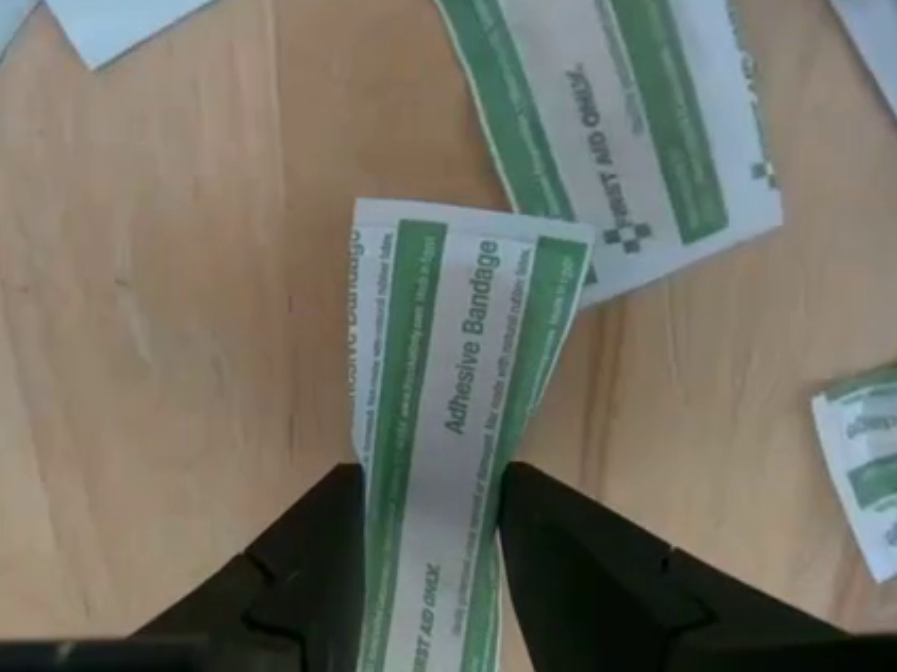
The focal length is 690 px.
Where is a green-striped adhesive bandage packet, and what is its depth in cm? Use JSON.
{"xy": [604, 58], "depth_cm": 8.7}
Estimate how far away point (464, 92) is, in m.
0.090
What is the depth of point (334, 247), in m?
0.100
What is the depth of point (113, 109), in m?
0.094
